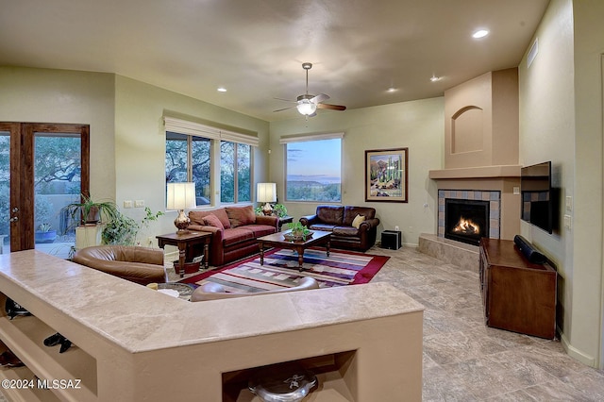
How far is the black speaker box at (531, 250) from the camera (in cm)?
285.5
